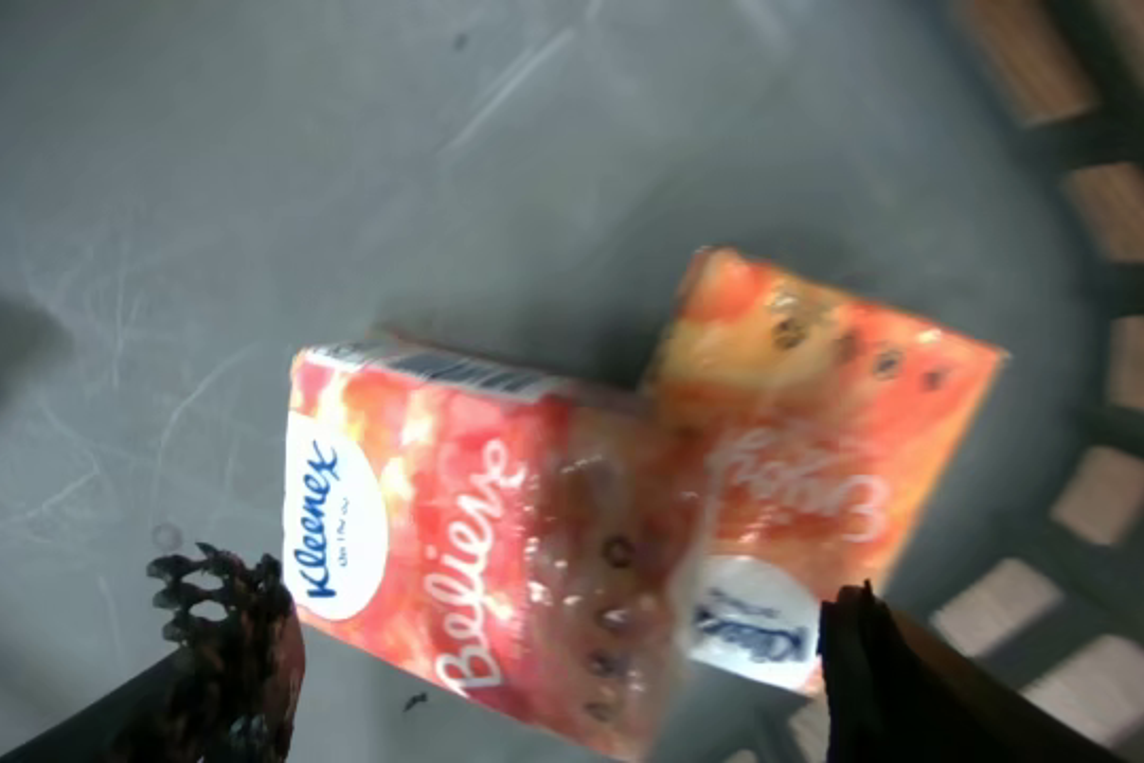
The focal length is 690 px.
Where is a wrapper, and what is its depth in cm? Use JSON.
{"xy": [825, 388], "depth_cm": 11.2}
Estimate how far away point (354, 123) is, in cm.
12.8
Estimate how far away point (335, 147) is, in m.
0.13
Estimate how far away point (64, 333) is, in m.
0.14
